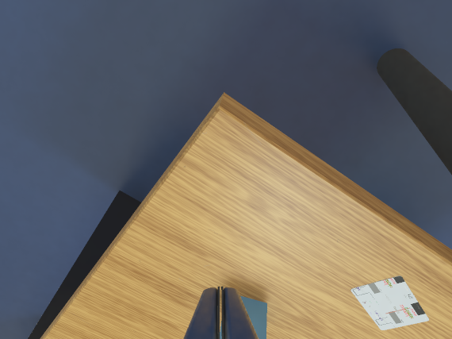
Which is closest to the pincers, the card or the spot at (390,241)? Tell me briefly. Looks like the spot at (390,241).
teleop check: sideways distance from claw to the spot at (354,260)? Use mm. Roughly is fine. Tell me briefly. 133 millimetres to the right, more or less.
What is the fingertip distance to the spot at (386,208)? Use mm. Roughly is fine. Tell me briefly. Around 234 millimetres, I'd say.
